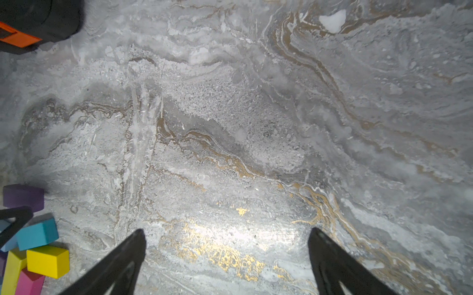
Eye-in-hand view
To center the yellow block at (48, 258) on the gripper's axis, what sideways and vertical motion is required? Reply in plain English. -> Approximately 9.9 in to the left and 5.8 in down.
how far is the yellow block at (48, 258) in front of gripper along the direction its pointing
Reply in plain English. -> Still 2.9 in.
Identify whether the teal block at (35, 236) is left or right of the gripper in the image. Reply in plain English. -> Left, no doubt.
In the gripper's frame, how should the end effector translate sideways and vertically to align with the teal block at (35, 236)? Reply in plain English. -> The in-plane displacement from the gripper axis to the teal block at (35, 236) amounts to 10.7 in to the left and 4.8 in down.
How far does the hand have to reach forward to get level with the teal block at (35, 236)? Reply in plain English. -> About 3.4 in.
